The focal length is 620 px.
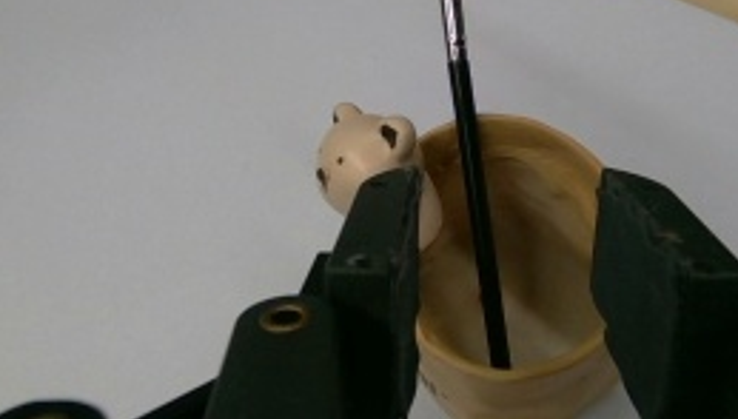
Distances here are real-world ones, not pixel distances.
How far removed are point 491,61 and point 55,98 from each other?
233mm

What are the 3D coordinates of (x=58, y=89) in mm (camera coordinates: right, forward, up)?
(-167, 354, 66)

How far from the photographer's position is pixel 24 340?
26.6 cm

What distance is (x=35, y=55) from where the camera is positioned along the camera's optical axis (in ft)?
1.24

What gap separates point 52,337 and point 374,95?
0.17 m

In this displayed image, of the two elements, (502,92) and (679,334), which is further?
(502,92)

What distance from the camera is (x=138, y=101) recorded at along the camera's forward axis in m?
0.33

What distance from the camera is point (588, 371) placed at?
5.75 inches

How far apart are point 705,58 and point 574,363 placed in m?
0.20

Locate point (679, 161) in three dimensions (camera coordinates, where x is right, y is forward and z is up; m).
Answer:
(0.127, 0.238, 0.019)

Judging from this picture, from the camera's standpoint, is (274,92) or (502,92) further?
(274,92)

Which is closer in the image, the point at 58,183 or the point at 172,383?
the point at 172,383

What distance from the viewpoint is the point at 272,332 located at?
6.9cm

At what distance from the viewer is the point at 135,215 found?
0.952 feet

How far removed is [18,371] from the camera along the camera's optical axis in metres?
0.26

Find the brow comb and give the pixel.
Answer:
(460, 98)

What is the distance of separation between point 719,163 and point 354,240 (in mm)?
210

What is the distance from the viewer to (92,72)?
0.36m

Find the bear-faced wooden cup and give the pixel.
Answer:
[514,300]
